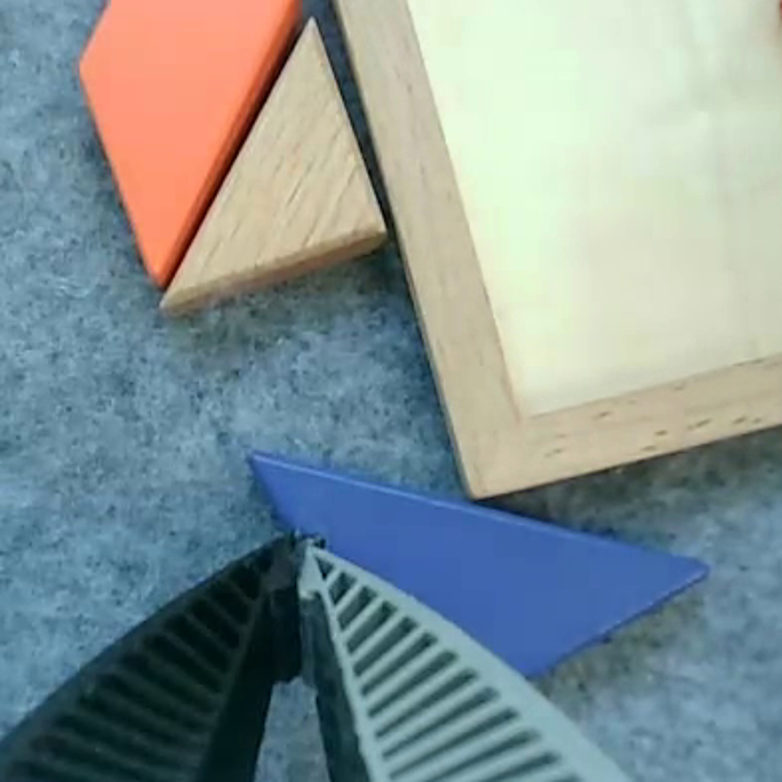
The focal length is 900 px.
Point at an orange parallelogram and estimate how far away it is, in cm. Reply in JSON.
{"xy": [194, 90], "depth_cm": 12.9}
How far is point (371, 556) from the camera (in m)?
0.122
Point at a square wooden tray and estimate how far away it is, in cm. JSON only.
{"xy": [446, 251], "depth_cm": 12.6}
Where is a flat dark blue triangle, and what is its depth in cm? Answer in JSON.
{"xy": [494, 570], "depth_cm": 12.1}
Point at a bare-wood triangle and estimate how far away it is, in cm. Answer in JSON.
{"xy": [285, 190], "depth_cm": 12.8}
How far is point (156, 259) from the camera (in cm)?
12.8
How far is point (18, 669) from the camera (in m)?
0.132
